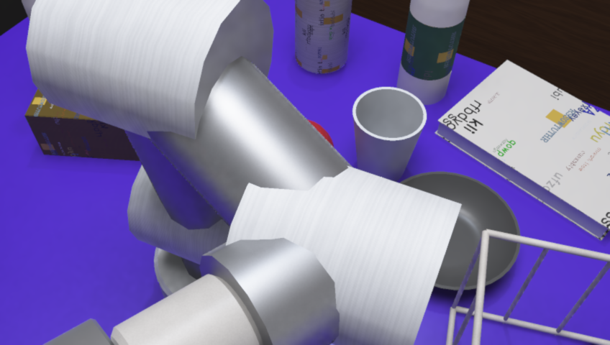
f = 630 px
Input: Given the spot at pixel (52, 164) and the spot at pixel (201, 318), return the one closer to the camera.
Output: The spot at pixel (201, 318)
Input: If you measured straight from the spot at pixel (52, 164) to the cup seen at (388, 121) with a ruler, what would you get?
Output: 14.5 inches
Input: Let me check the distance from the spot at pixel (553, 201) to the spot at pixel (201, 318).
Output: 18.7 inches
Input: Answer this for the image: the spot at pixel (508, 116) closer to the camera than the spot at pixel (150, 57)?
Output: No
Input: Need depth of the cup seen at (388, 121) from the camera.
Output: 26.5 inches
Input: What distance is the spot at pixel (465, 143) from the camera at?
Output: 27.3 inches
